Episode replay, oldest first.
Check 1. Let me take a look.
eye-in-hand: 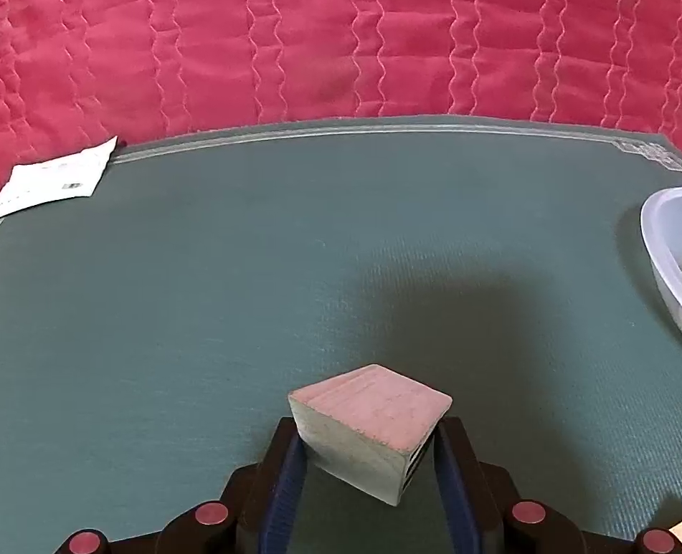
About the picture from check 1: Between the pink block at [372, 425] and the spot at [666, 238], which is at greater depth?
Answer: the spot at [666, 238]
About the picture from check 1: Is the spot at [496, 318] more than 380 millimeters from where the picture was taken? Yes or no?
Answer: no
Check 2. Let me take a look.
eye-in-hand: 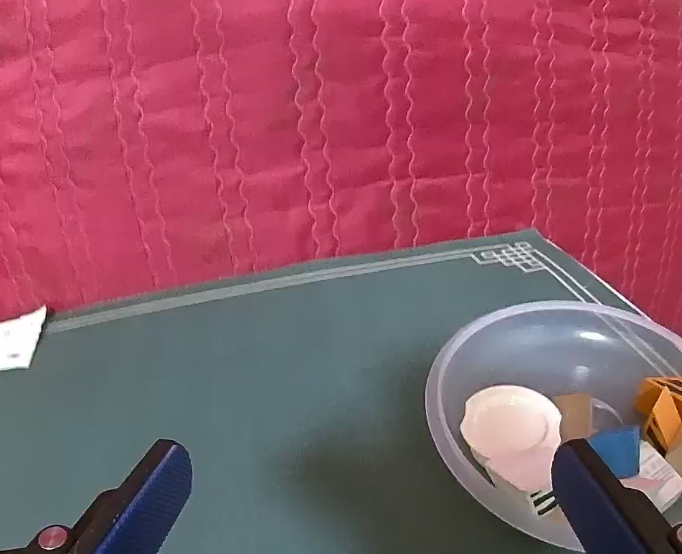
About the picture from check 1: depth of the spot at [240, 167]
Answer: about 347 millimeters
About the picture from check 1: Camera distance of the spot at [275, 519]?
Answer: about 79 millimeters
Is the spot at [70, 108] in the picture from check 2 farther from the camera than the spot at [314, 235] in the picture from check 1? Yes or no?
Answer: yes
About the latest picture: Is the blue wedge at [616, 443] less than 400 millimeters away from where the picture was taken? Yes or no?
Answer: yes
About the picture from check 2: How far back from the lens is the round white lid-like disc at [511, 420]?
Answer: about 245 millimeters
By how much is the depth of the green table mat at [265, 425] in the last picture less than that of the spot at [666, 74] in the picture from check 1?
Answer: 103 millimeters
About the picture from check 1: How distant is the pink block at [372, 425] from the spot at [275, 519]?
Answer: about 29 millimeters
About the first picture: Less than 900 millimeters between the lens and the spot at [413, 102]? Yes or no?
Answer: yes
